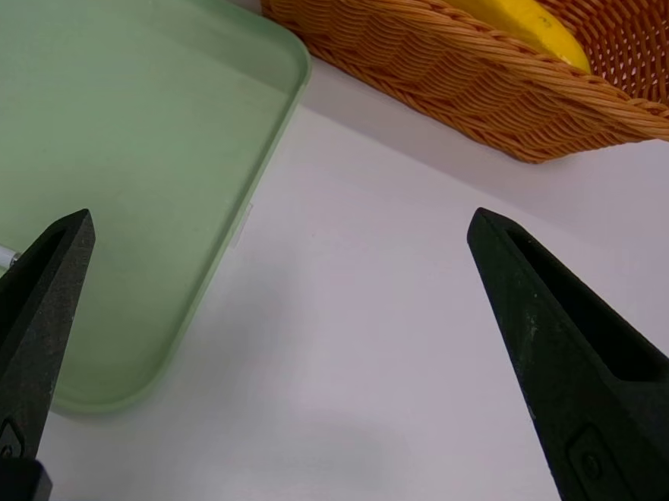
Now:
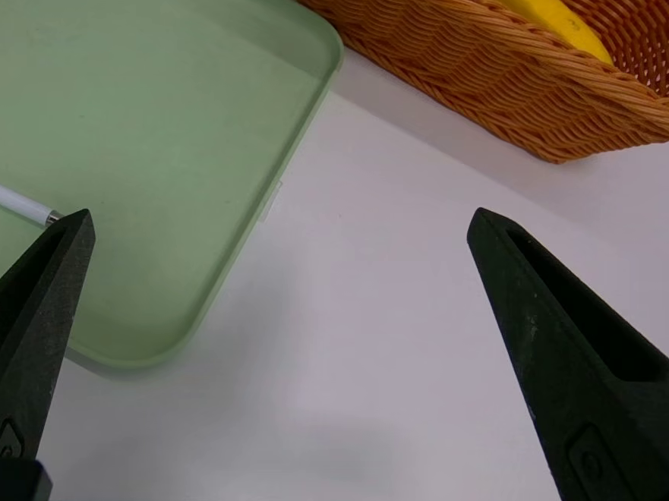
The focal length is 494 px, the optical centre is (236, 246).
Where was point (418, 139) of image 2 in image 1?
[392, 148]
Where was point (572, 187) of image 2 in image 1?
[552, 187]
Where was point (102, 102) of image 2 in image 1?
[64, 134]
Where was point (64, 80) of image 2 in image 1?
[25, 114]
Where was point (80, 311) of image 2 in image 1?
hidden
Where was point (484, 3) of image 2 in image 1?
[445, 12]
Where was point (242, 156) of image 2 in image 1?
[210, 181]
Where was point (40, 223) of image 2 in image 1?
[4, 266]
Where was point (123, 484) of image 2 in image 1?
out of view
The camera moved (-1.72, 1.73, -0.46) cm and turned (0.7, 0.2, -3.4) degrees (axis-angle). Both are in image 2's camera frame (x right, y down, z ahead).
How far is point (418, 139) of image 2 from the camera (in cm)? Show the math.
In image 1: (392, 148)
Lens distortion: small
Corrected for the turn = (392, 148) rotated by (-0.7, -0.2, 3.4) degrees = (395, 164)
Shift in y = 164 − 139 = 25 px
Pixels from centre = 164 − 246 = -82 px
Depth = (focal length × move down − pixels from centre × move ahead) ÷ shift = (494 × 1.73 − (-82) × (-0.46)) ÷ 25 = (854.62 − 37.72) ÷ 25 = 816.9 ÷ 25 = 32.7 cm
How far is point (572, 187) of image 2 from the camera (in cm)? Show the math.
In image 1: (552, 187)
Lens distortion: small
Corrected for the turn = (552, 187) rotated by (-0.7, -0.2, 3.4) degrees = (552, 212)
Shift in y = 212 − 187 = 25 px
Pixels from centre = 212 − 246 = -34 px
Depth = (focal length × move down − pixels from centre × move ahead) ÷ shift = (494 × 1.73 − (-34) × (-0.46)) ÷ 25 = (854.62 − 15.64) ÷ 25 = 838.98 ÷ 25 = 33.6 cm
